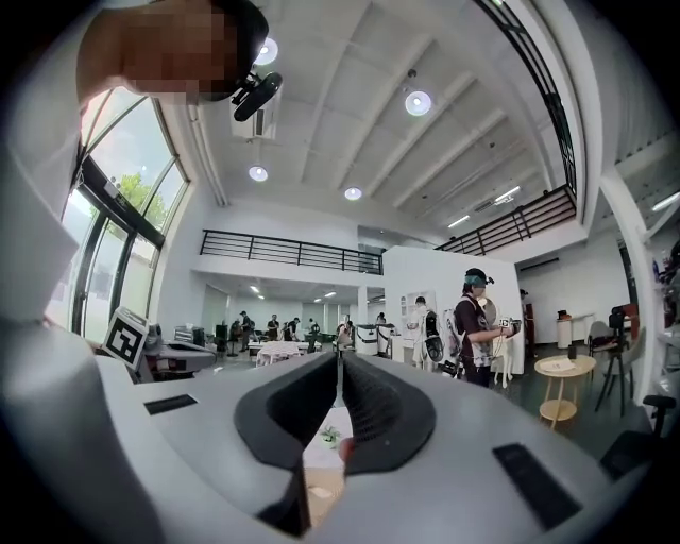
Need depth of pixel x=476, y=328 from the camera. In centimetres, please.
105.3 centimetres.
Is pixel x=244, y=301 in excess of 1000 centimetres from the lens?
Nope.
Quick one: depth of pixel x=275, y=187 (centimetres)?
512.5 centimetres.
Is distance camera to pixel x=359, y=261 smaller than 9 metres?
Yep.
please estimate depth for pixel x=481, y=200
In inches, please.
205.0 inches.
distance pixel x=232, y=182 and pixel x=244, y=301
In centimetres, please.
539.4 centimetres.
